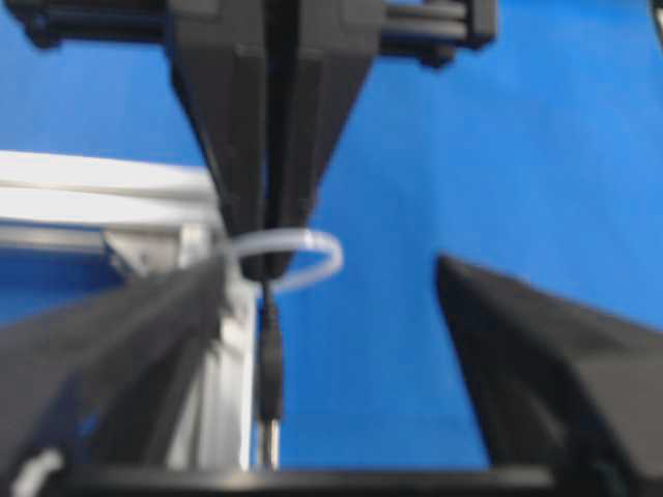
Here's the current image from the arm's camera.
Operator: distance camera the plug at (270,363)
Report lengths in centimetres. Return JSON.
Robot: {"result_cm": 19.5}
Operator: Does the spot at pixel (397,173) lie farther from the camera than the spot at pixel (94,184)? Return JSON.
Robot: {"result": true}
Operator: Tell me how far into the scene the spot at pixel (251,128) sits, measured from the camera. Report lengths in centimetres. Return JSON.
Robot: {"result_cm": 18.4}
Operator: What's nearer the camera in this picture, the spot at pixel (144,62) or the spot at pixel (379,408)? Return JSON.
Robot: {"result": "spot at pixel (379,408)"}
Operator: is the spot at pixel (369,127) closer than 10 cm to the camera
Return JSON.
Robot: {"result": false}
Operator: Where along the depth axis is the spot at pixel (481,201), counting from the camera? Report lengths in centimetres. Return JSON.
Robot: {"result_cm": 32.6}
